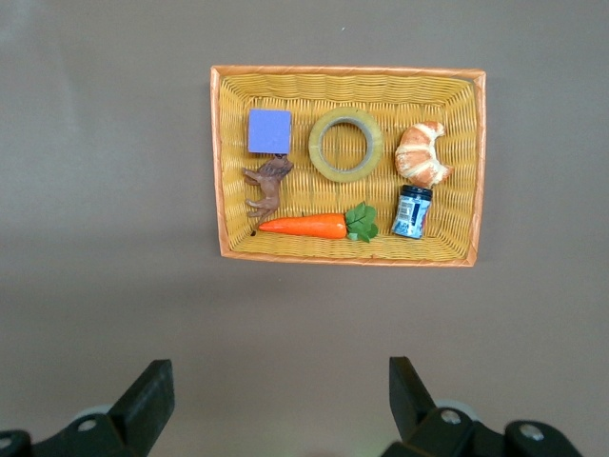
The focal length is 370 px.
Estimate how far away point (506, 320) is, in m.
0.612
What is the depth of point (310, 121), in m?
0.585
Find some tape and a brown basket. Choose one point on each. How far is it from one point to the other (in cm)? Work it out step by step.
Tape: pixel (345, 114), depth ≈ 54.2 cm
Brown basket: pixel (402, 97), depth ≈ 56.1 cm
Gap across the image ≈ 9.5 cm
Depth gap = 56.1 - 54.2 = 1.9 cm
Distance = √(gap across the image² + depth gap²) = √(9.5² + 1.9²) = 9.7 cm
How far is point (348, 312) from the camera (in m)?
0.622
